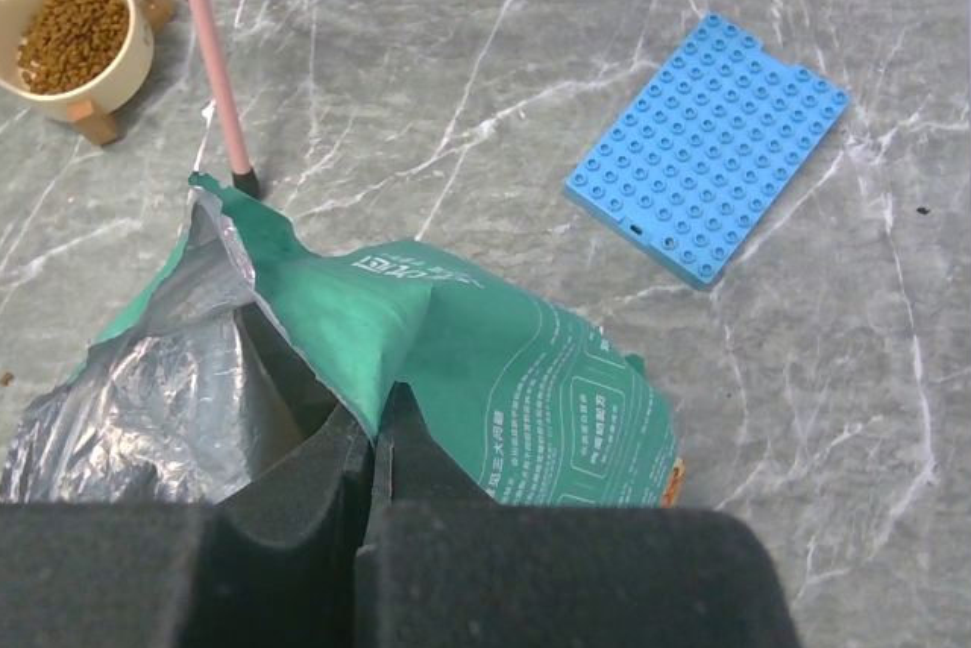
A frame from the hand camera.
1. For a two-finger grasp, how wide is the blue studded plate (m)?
0.127 m.
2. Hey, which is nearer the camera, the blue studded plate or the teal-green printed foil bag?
The teal-green printed foil bag.
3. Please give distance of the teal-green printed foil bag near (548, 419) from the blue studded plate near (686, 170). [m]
0.367 m.
